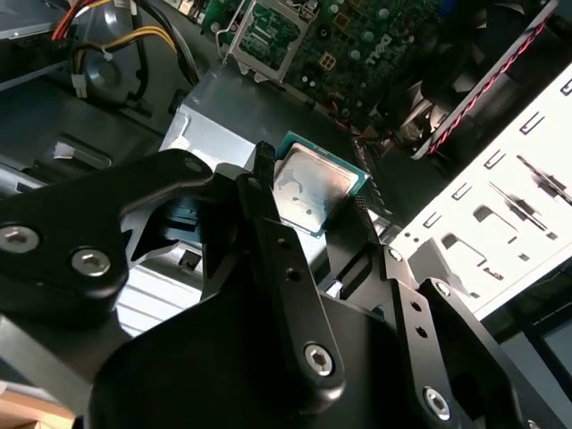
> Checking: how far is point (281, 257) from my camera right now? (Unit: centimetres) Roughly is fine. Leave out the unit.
8
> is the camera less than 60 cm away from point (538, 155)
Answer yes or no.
yes
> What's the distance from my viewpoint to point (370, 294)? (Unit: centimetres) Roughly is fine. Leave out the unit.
11
